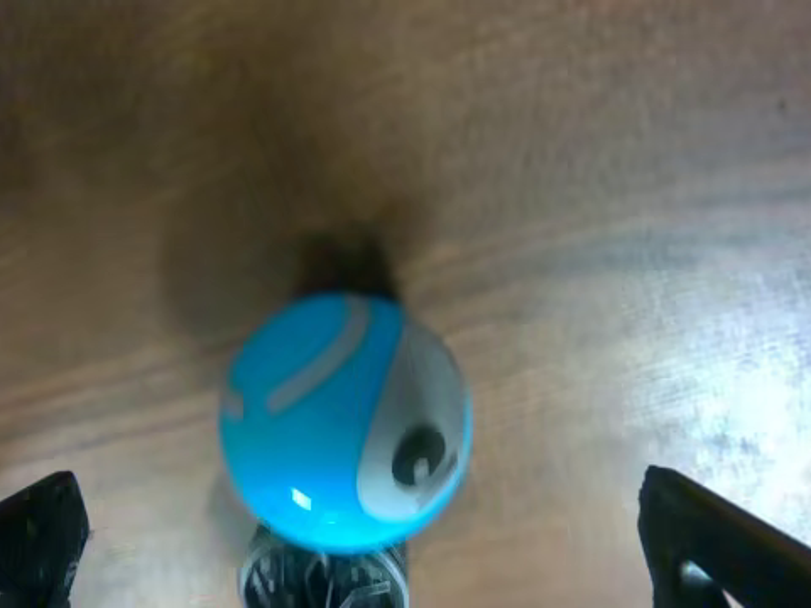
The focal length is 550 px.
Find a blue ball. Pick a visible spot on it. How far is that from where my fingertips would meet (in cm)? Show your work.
Where the fingertips would meet: at (345, 503), depth ≈ 9.5 cm
Blue ball: at (345, 402), depth ≈ 10.7 cm
Forward = object depth - fingertip depth = 10.7 - 9.5 = 1.2 cm
Right of the fingertips ≈ 0.0 cm
Down from the fingertips ≈ -1.5 cm
Total distance = √(forward² + right² + down²) = √(1.2² + 0.0² + (-1.5)²) = 1.9 cm
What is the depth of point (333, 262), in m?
0.155
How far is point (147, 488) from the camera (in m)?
0.187
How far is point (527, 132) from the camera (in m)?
0.139
